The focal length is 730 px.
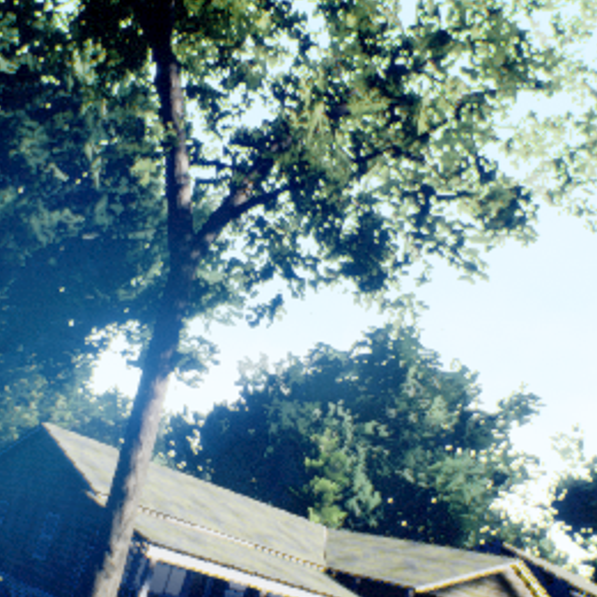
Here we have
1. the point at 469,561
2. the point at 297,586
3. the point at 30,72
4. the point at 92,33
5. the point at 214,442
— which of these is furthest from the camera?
the point at 214,442

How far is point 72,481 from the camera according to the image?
80.5 feet

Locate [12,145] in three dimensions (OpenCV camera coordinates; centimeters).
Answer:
(-1693, -876, 4320)

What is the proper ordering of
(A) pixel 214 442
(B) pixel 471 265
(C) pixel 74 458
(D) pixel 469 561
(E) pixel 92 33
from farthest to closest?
(A) pixel 214 442, (D) pixel 469 561, (C) pixel 74 458, (E) pixel 92 33, (B) pixel 471 265

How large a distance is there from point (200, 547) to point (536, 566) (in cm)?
3267

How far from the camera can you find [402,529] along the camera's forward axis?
64.0 metres

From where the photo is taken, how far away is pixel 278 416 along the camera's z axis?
6434cm

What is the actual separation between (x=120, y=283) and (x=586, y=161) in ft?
136

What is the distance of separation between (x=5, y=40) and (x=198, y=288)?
65.6ft

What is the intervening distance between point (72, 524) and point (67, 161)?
30443 mm

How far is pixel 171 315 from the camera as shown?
514 inches

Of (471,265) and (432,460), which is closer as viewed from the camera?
(471,265)

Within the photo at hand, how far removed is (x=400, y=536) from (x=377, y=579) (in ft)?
127

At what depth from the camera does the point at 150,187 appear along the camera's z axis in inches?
1988

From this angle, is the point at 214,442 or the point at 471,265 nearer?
the point at 471,265

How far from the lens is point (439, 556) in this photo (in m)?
28.6

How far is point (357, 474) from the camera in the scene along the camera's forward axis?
58309 mm

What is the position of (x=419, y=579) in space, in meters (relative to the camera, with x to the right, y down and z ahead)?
(4.12, 9.85, 24.95)

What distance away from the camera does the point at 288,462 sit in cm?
6117

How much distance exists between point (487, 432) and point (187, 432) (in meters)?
28.8

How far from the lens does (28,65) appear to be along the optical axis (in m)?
47.7

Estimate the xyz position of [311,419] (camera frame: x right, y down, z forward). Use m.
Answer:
(0.94, 10.75, 63.13)
